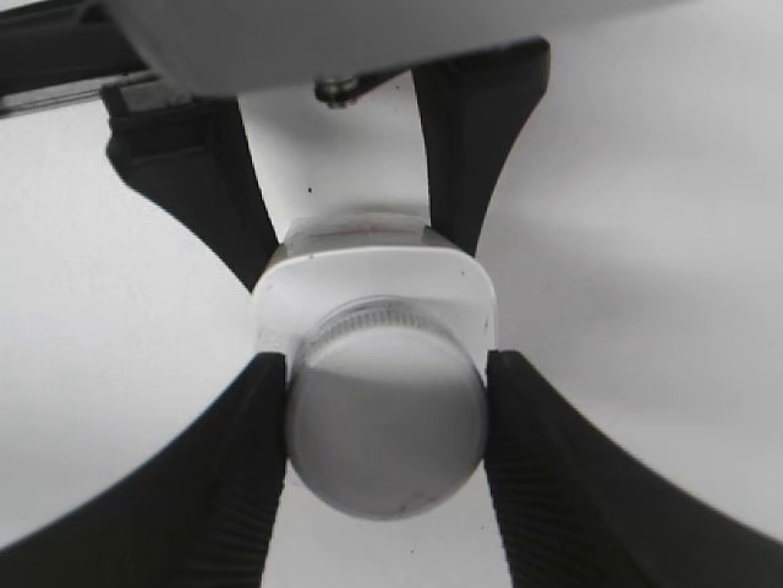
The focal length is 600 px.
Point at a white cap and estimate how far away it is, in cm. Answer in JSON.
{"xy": [387, 428], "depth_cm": 10.8}
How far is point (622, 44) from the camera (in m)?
0.233
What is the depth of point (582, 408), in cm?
24.9
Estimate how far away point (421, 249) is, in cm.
13.8
